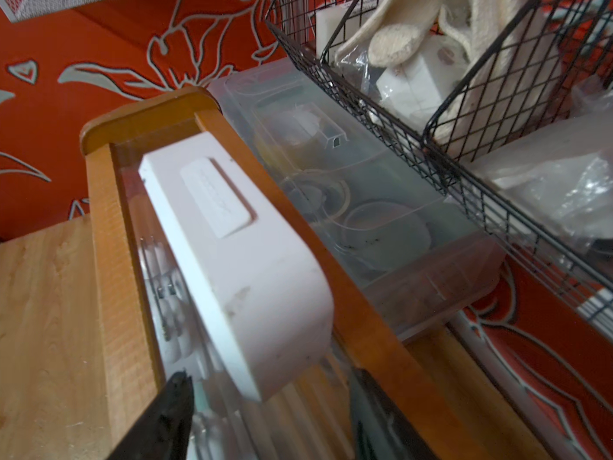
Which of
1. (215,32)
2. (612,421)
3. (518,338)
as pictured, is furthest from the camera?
(215,32)

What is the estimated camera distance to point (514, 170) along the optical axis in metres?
0.144

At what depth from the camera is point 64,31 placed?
1.368 feet

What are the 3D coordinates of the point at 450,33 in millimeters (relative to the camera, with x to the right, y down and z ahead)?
(88, -115, 192)

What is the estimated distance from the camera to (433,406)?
0.333 ft

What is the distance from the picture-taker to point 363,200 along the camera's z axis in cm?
33.3

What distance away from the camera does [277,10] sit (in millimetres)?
554

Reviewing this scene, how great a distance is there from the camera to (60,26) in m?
0.410

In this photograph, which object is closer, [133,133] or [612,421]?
[133,133]

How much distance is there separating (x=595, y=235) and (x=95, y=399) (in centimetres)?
50.2

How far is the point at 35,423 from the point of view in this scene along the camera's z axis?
13.40 inches

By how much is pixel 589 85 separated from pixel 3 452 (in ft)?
2.128

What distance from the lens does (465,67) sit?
184mm

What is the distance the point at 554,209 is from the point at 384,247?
0.398 feet

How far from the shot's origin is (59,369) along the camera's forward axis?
1.251 ft

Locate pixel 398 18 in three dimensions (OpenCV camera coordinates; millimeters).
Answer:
(55, -121, 184)

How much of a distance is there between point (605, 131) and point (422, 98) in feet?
0.256

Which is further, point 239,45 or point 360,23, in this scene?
point 239,45

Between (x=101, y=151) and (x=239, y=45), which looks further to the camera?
(x=239, y=45)

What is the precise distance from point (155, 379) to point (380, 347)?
84 millimetres

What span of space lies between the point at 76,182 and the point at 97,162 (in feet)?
1.726

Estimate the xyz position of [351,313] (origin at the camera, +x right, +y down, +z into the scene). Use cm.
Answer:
(1.7, 3.1, 12.0)

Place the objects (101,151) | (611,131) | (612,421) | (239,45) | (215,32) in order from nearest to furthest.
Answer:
1. (611,131)
2. (101,151)
3. (612,421)
4. (215,32)
5. (239,45)
